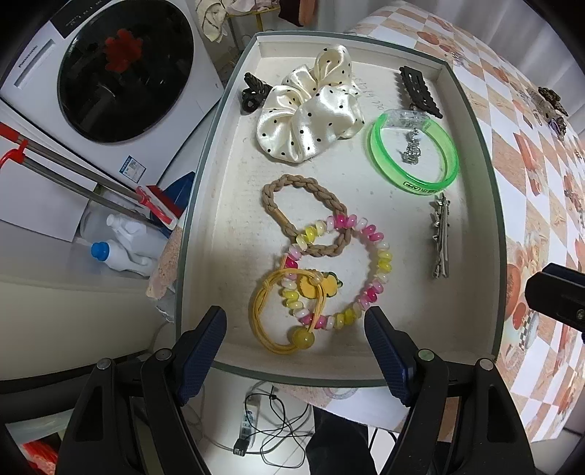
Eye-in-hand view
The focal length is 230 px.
* **depth to the black snap clip located at (419,91):** 6 in
* **dist the silver star clip located at (441,238) to the cream dotted scrunchie located at (311,109):** 5 in
* **the cream dotted scrunchie located at (311,109) observed depth:** 5 in
* **farther from camera (point (146,171) vs point (215,147)):** Point (146,171)
* **the silver star clip located at (441,238) observed depth:** 5 in
* **Euclidean distance point (215,147) to the black snap clip located at (419,91):** 8 in
* **point (397,412) → the shallow white tray located at (205,204) length:** 8 in
